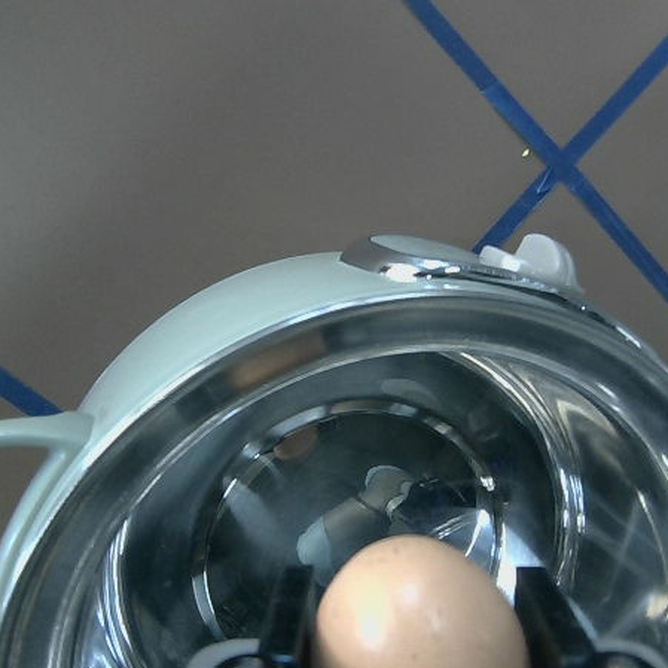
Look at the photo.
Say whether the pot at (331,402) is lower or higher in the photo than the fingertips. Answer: Higher.
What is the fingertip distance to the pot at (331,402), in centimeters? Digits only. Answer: 11.9
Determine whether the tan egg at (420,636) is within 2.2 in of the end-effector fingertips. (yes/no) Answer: Yes.
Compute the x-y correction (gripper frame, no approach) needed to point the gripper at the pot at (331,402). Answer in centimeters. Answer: 2.4 left, 2.9 up
